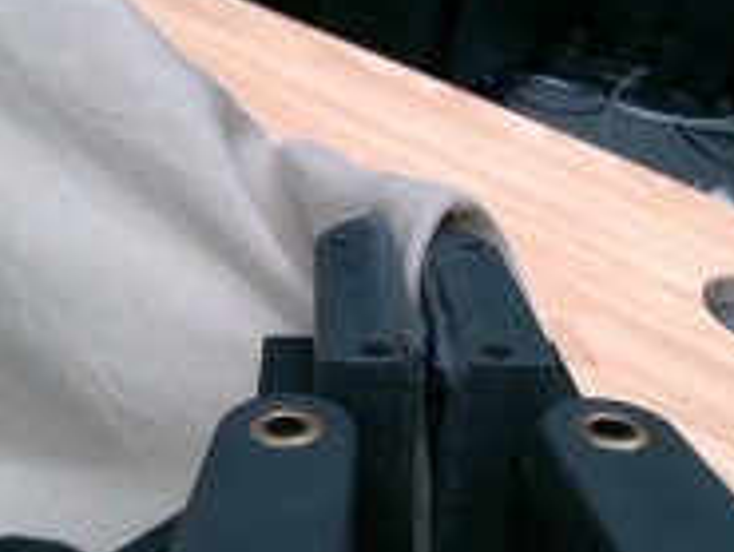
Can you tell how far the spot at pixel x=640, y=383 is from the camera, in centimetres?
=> Around 36.0 centimetres.
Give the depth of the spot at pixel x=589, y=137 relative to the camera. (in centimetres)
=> Roughly 187.6 centimetres from the viewpoint.
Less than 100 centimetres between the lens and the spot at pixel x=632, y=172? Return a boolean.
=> True
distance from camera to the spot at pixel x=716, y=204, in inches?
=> I'd estimate 18.9 inches.
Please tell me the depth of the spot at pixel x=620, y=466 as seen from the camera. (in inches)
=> The spot at pixel x=620, y=466 sits about 2.7 inches away.
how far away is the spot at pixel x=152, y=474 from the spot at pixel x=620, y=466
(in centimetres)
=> roughly 7.0 centimetres
